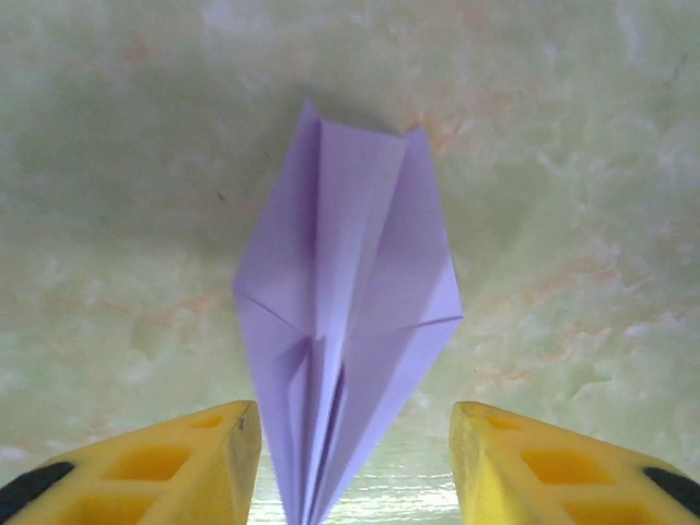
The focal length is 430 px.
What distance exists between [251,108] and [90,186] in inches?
3.22

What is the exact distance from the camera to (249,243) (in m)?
0.20

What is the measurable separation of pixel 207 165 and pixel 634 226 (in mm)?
238

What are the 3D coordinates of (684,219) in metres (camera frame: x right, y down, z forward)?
(0.198, -0.025, 0.253)

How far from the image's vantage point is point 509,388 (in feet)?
0.74

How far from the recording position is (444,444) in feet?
0.72

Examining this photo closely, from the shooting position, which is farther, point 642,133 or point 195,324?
point 642,133

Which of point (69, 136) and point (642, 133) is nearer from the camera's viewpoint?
point (69, 136)

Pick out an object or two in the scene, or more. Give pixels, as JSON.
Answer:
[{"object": "paper plane", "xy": [350, 295]}]

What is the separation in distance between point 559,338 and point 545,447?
183 millimetres

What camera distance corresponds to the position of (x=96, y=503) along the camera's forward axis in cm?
6.0

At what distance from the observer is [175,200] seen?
0.20m

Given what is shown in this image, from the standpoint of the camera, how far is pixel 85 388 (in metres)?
0.19

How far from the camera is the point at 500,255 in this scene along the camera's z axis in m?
0.23

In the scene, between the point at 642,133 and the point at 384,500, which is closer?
the point at 384,500

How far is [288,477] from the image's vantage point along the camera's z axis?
0.18 metres

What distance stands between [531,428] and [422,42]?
0.689ft

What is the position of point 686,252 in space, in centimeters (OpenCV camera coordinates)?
(19.9, -0.6, 25.2)
